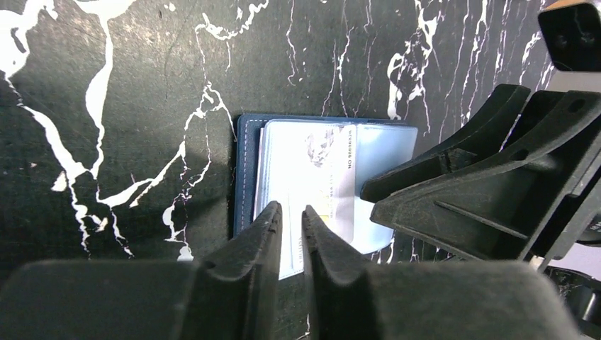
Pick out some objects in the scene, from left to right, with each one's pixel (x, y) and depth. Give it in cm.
1. blue notebook: [277, 155], 16.7 cm
2. white booklet: [301, 163], 17.6 cm

